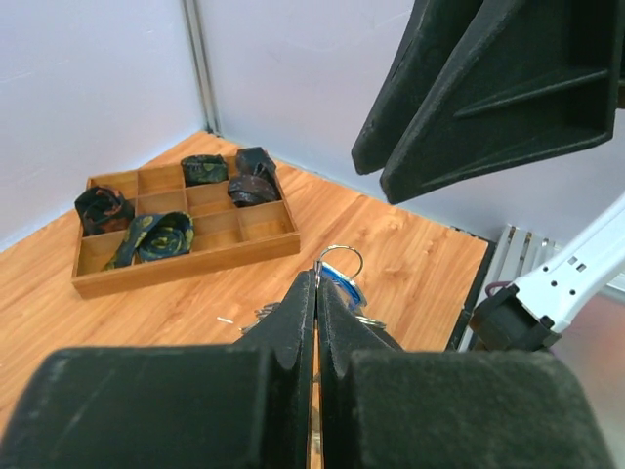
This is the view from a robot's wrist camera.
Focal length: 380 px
Input: distance camera the surface at 30,49
[centimetres] Tell me briefly.
Output: In this image, the depth of the surface at 30,49 is roughly 58.5 cm.
Input: camera to the surface at 76,118 distance pls
[centimetres] Tell me briefly.
Output: Measured from the camera, the surface at 76,118 is 68.4 cm away.
Input: Can you tell how far the surface at 303,117 is from the camera? [centimetres] Tell me briefly.
Output: In this image, the depth of the surface at 303,117 is roughly 82.1 cm.
Input: Less than 90 cm from the camera: is that where the surface at 472,289 is?
Output: yep
Input: I want to know how far the surface at 472,289 is from the surface at 413,150. [centimetres] Tell me briefly.
Output: The 3D distance between the surface at 472,289 and the surface at 413,150 comes to 54.2 cm.
Input: I want to know how far the surface at 373,24 is from the camera. [centimetres] Tell me briefly.
Output: The camera is separated from the surface at 373,24 by 63.1 cm.
Input: how far is it the surface at 479,106 to the surface at 303,117
[centimetres] Tell me briefly.
Output: The distance of the surface at 479,106 from the surface at 303,117 is about 72.9 cm.
